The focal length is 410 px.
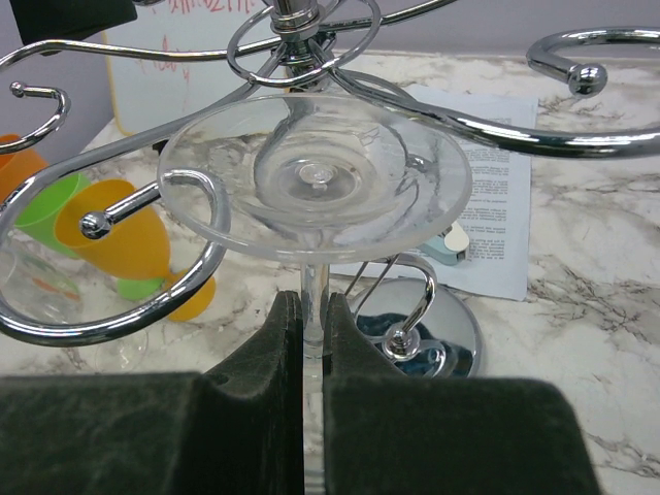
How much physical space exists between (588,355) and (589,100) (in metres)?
0.350

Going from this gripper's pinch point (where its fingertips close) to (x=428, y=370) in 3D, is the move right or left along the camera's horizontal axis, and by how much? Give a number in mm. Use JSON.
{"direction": "right", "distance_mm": 91}

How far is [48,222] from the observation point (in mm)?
384

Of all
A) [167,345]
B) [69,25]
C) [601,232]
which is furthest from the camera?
[167,345]

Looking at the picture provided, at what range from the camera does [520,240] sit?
16.99 inches

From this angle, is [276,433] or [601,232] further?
[601,232]

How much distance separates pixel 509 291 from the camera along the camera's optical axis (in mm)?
404

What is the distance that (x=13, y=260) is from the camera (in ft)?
1.149

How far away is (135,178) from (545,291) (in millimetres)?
615

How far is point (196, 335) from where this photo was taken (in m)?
0.465

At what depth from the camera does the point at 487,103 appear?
1.836 feet

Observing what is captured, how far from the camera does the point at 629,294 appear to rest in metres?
0.376

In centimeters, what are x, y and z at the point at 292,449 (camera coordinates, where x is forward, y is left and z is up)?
(9.2, 0.9, -4.6)

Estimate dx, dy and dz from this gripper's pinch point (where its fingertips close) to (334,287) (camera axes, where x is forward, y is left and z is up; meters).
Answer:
(0.305, -0.007, -0.022)

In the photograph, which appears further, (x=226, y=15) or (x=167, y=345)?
(x=226, y=15)

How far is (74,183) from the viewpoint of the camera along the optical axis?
1.331 ft

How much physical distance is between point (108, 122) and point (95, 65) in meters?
0.107

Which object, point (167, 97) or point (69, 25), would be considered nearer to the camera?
point (69, 25)

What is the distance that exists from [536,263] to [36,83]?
2.766ft

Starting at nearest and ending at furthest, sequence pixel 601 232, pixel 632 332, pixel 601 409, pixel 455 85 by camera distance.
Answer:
1. pixel 601 409
2. pixel 632 332
3. pixel 601 232
4. pixel 455 85

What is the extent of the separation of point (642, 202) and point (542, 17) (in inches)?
12.16

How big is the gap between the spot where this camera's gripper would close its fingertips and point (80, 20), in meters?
0.249

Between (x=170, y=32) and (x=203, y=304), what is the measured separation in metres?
0.412

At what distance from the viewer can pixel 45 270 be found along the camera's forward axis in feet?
1.223

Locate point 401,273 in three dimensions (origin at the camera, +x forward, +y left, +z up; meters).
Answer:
(0.442, -0.075, -0.025)

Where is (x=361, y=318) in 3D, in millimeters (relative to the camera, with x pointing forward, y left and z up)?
(406, -28, -68)

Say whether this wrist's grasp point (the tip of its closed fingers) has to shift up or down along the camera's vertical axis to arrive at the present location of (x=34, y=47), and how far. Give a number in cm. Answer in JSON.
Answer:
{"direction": "up", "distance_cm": 15.2}
